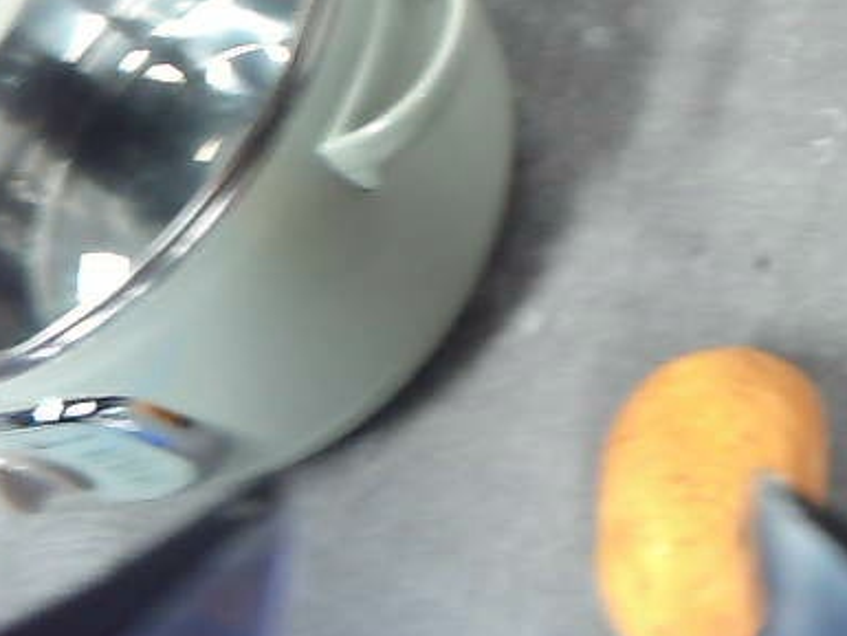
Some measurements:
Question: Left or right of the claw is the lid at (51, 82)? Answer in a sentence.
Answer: For alignment with the lid at (51, 82), the direction of travel is left.

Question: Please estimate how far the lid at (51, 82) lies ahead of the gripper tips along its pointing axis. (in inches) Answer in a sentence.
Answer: In the pointing direction, the distance still to close between the jaws and the lid at (51, 82) is 11.8 inches.

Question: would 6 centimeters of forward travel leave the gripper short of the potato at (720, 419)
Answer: yes

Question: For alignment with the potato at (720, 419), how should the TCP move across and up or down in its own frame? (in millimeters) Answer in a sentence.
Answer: In the gripper's frame, pointing the fingers straight at the potato at (720, 419) calls for a shift of 56 millimeters right and 57 millimeters down.

